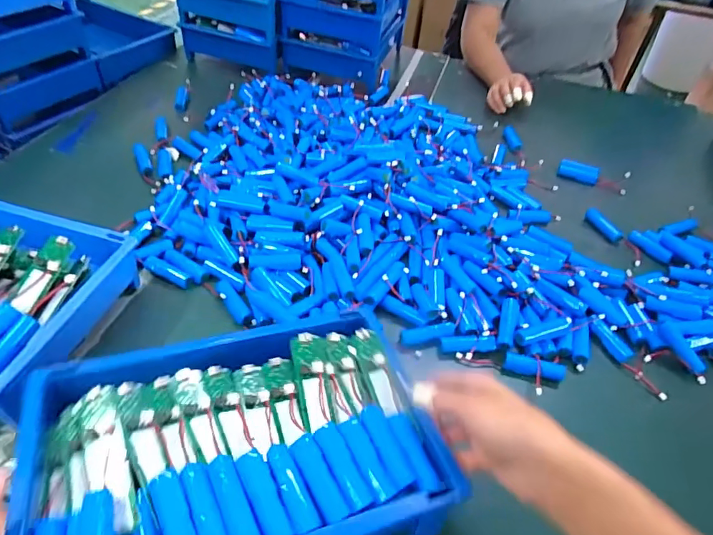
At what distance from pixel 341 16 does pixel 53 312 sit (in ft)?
2.450

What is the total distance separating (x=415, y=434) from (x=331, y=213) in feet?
1.232

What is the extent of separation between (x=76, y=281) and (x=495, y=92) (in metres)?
0.810

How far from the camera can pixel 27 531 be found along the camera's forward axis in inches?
12.39

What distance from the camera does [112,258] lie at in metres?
0.544

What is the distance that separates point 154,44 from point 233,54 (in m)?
0.196

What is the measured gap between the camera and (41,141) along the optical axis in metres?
0.822

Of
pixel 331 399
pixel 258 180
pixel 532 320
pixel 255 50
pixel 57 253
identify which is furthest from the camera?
pixel 255 50

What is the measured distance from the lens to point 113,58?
3.194 feet

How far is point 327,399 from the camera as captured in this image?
407mm

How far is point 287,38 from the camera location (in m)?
0.993

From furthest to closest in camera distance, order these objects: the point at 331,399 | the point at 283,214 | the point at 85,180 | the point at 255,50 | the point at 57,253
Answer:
the point at 255,50
the point at 85,180
the point at 283,214
the point at 57,253
the point at 331,399

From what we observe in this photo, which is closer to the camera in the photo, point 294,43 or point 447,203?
point 447,203

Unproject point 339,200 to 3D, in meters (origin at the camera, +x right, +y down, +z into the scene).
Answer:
(-0.024, -0.096, 0.691)

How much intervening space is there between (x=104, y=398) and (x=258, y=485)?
14.6cm

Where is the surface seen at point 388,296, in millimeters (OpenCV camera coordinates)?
(41, 37, 604)

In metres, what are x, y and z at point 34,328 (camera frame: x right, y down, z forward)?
(-0.317, 0.060, 0.478)

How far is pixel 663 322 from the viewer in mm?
569

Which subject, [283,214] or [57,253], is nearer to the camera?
[57,253]

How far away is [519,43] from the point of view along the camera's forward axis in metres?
1.149

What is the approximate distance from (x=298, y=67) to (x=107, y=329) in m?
0.704

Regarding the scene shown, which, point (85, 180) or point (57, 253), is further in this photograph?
point (85, 180)

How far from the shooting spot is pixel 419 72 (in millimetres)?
1115
